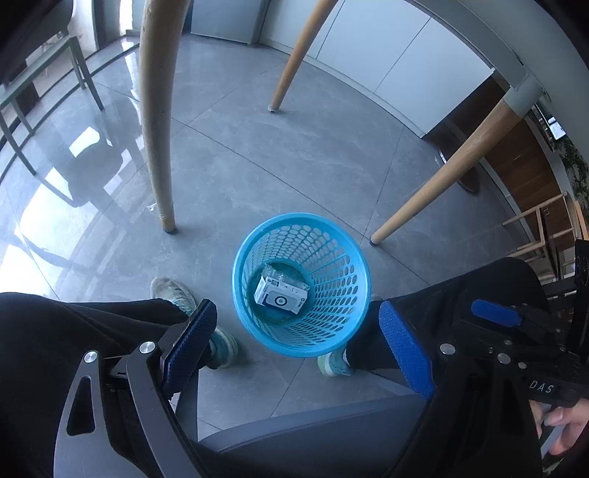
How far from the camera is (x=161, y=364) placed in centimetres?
6.3

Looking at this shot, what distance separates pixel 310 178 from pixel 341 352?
580 mm

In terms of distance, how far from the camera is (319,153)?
0.829m

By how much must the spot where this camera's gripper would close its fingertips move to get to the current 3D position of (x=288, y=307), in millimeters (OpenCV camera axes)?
(-25, 138, 453)

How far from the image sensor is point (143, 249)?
0.545 m

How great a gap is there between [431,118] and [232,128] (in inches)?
40.90

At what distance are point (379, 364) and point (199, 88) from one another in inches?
47.55

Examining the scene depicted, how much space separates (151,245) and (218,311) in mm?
278

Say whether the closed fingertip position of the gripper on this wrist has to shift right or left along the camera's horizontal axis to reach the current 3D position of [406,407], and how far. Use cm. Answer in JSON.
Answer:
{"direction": "right", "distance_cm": 12.6}

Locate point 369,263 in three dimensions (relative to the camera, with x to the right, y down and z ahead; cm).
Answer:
(24.4, 7.2, 74.8)

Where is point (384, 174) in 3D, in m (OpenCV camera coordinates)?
(0.377, -0.299, 0.905)

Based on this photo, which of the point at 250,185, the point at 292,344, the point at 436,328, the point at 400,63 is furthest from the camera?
the point at 400,63

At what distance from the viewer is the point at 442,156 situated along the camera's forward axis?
43.73 inches

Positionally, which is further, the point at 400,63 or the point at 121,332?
the point at 400,63

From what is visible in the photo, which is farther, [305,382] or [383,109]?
[383,109]

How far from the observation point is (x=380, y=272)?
0.750 meters

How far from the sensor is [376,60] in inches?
32.86

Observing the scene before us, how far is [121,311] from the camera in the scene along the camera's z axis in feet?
0.867

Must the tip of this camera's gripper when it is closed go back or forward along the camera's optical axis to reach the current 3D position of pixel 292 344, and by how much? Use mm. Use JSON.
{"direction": "forward", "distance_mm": 263}

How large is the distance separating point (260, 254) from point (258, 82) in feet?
2.840

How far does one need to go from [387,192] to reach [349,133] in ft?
1.062

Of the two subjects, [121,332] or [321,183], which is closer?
[121,332]

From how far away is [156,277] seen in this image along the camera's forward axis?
497 millimetres

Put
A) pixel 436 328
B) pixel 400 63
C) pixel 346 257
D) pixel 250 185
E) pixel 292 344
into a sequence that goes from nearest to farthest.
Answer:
pixel 436 328
pixel 292 344
pixel 346 257
pixel 250 185
pixel 400 63

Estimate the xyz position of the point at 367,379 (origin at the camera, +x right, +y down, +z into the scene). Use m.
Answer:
(0.229, 0.453, 0.623)

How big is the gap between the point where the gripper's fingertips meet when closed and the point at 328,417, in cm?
14.9

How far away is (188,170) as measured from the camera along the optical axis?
65.5 cm
